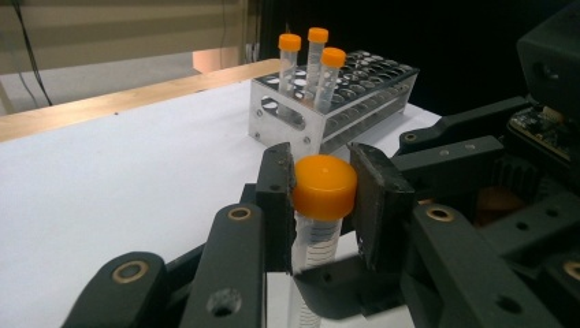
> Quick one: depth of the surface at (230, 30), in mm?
1670mm
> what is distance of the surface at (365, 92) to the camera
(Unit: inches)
13.5in
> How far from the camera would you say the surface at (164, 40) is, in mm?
1473mm
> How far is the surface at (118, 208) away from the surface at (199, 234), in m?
0.077m
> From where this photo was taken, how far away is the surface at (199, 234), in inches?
9.6in
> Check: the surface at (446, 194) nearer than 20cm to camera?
yes
